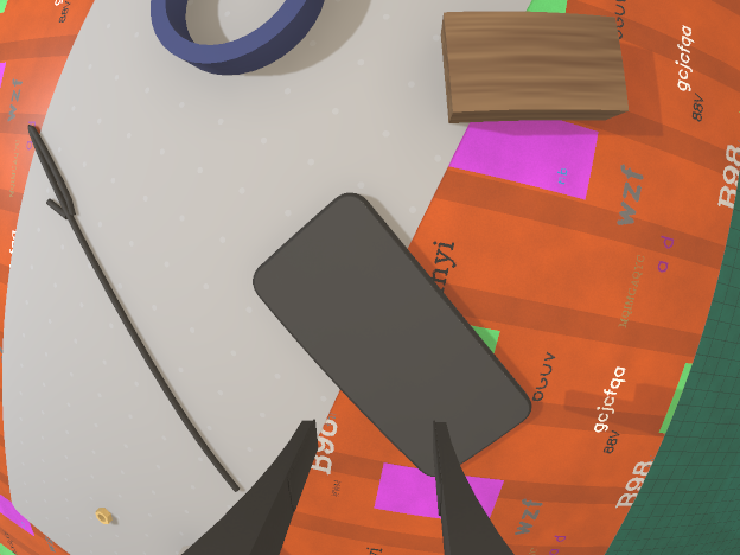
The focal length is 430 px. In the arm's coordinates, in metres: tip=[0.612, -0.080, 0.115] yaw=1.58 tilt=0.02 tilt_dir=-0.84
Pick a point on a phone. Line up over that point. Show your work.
Phone: at (388, 333)
Going straight down, the gripper lands at: (391, 343)
Offset right in the image ≈ -0.002 m
Offset up in the image ≈ 0.005 m
Image right, in the arm's axes = (cos(yaw), sin(yaw)) = (cos(1.58), sin(1.58)) = (-0.009, 1.000)
Image up, in the arm's axes = (-sin(yaw), cos(yaw)) = (-1.000, -0.009)
Move = offset right · image right + offset up · image up = -0.002 · (-0.009, 1.000) + 0.005 · (-1.000, -0.009) = (-0.005, -0.002) m
New position = tip + move = (0.612, -0.080) + (-0.005, -0.002) = (0.607, -0.082) m
Distance to move = √((-0.005)² + (-0.002)²) = 0.005 m
Lined up to begin with (within 0.02 m)? 0.005 < 0.02, so yes
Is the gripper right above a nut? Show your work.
Nut: at (103, 515)
Going straight down, the gripper lands at: (391, 343)
Offset right in the image ≈ -0.240 m
Offset up in the image ≈ -0.163 m
Image right, in the arm's axes = (cos(yaw), sin(yaw)) = (cos(1.58), sin(1.58)) = (-0.009, 1.000)
Image up, in the arm's axes = (-sin(yaw), cos(yaw)) = (-1.000, -0.009)
Move = offset right · image right + offset up · image up = -0.240 · (-0.009, 1.000) + (-0.163) · (-1.000, -0.009) = (0.165, -0.239) m
New position = tip + move = (0.612, -0.080) + (0.165, -0.239) = (0.777, -0.319) m
Distance to move = √(0.165² + (-0.239)²) = 0.290 m
Lined up (within 0.02 m)? 0.290 ≥ 0.02, so no
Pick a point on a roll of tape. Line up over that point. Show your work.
Roll of tape: at (247, 48)
Going straight down, the gripper lands at: (391, 343)
Offset right in the image ≈ -0.069 m
Offset up in the image ≈ 0.147 m
Image right, in the arm's axes = (cos(yaw), sin(yaw)) = (cos(1.58), sin(1.58)) = (-0.009, 1.000)
Image up, in the arm's axes = (-sin(yaw), cos(yaw)) = (-1.000, -0.009)
Move = offset right · image right + offset up · image up = -0.069 · (-0.009, 1.000) + 0.147 · (-1.000, -0.009) = (-0.146, -0.070) m
New position = tip + move = (0.612, -0.080) + (-0.146, -0.070) = (0.466, -0.150) m
Distance to move = √((-0.146)² + (-0.070)²) = 0.162 m
Lined up to begin with (within 0.02 m)? 0.162 ≥ 0.02, so no
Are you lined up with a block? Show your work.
Block: at (531, 67)
Going straight down, the gripper lands at: (391, 343)
Offset right in the image ≈ 0.063 m
Offset up in the image ≈ 0.132 m
Image right, in the arm's axes = (cos(yaw), sin(yaw)) = (cos(1.58), sin(1.58)) = (-0.009, 1.000)
Image up, in the arm's axes = (-sin(yaw), cos(yaw)) = (-1.000, -0.009)
Move = offset right · image right + offset up · image up = 0.063 · (-0.009, 1.000) + 0.132 · (-1.000, -0.009) = (-0.133, 0.062) m
New position = tip + move = (0.612, -0.080) + (-0.133, 0.062) = (0.479, -0.018) m
Distance to move = √((-0.133)² + 0.062²) = 0.147 m
Lined up (within 0.02 m)? 0.147 ≥ 0.02, so no
